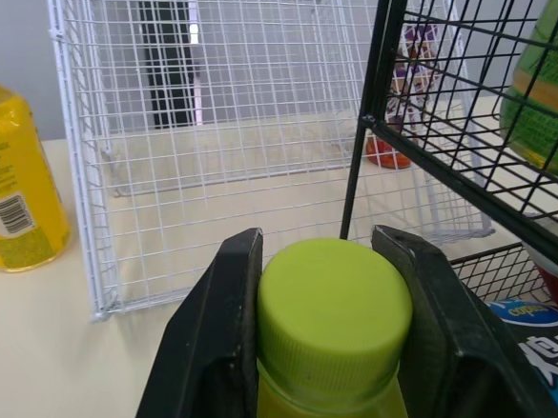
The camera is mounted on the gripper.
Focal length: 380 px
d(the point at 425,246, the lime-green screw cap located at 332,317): 2.8 cm
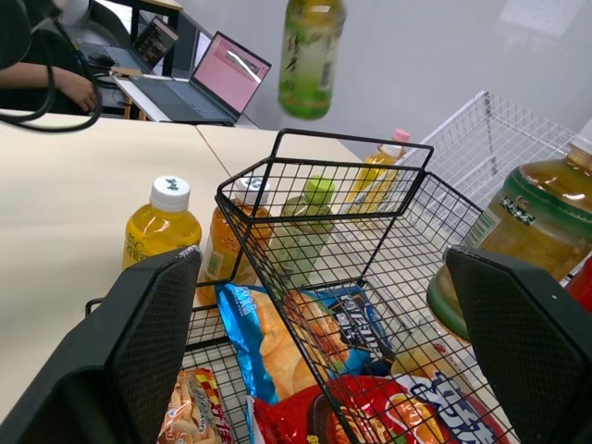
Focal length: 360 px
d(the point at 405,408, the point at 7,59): 37.7 cm
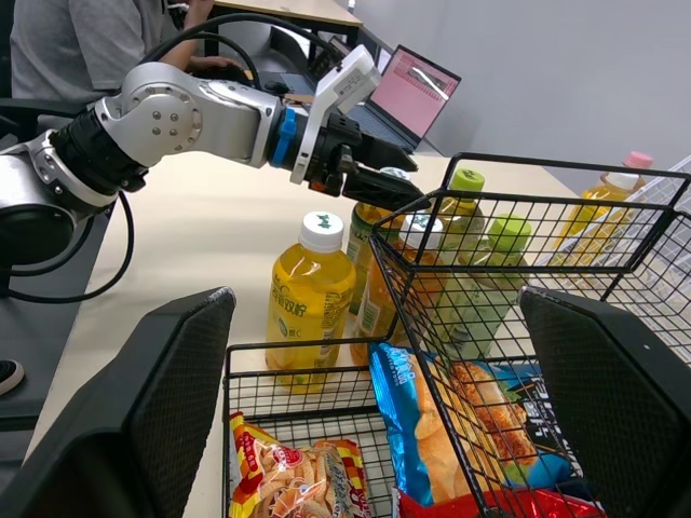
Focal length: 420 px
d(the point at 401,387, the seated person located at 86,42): 101.6 cm
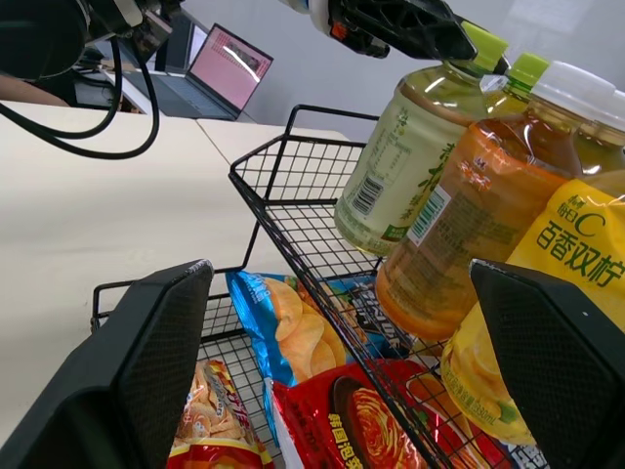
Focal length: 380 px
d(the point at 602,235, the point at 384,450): 19.5 cm
